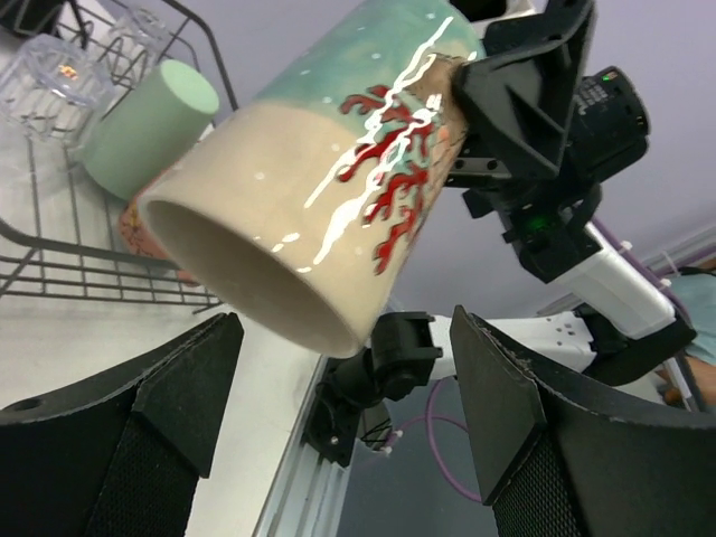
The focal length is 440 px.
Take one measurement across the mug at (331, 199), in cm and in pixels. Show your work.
Physical span ≈ 12.0 cm
Edges: (222, 298), (450, 92)
Span in the image = √((450 − 222)² + (298 − 92)²) = 307 px
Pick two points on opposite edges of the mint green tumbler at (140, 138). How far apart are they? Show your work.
Physical span ≈ 14.6 cm
Edges: (97, 182), (203, 77)
Span in the image = √((203 − 97)² + (182 − 77)²) = 149 px
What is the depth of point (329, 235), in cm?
12.8
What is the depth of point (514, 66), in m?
0.194
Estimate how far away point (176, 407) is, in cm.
11.0
